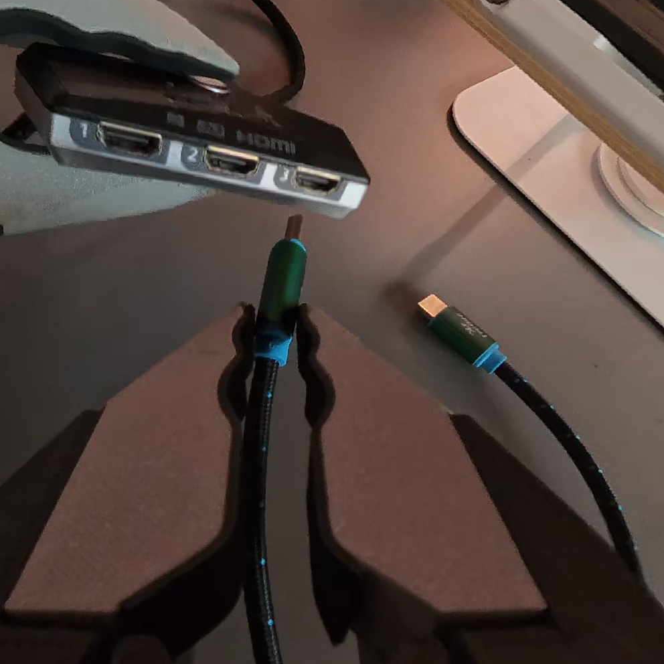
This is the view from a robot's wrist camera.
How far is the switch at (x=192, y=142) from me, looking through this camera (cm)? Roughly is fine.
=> 13
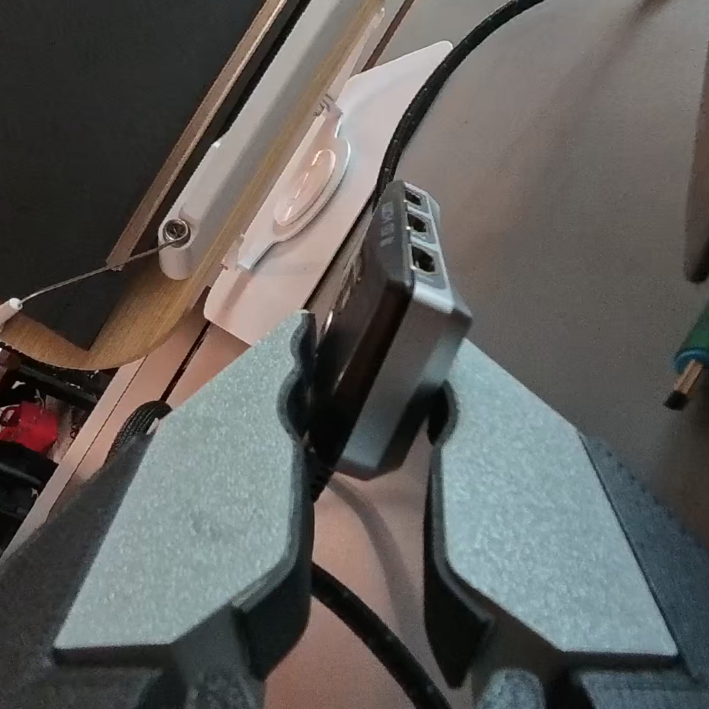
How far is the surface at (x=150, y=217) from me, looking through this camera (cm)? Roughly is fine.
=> 25
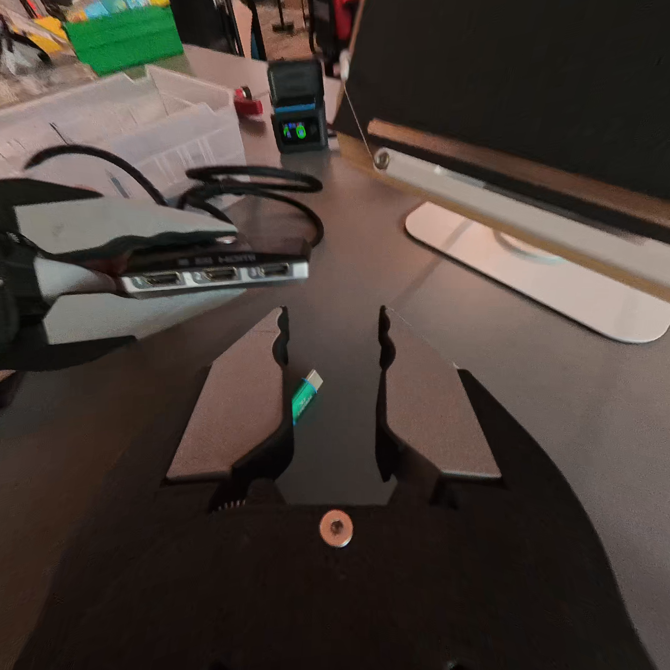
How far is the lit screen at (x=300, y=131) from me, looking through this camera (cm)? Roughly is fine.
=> 40
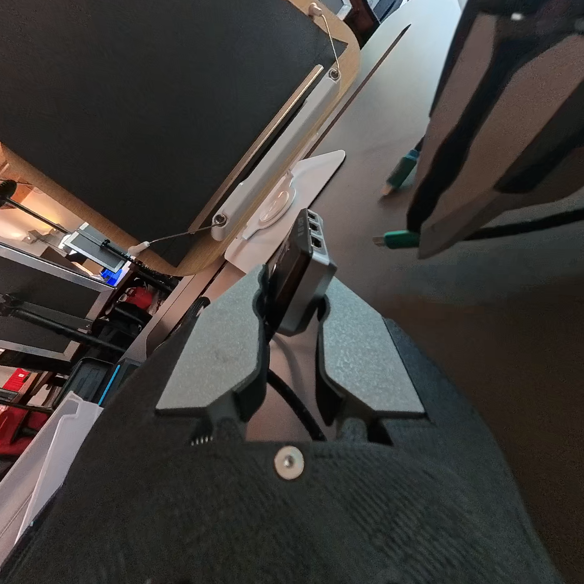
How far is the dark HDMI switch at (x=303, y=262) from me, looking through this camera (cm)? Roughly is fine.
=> 10
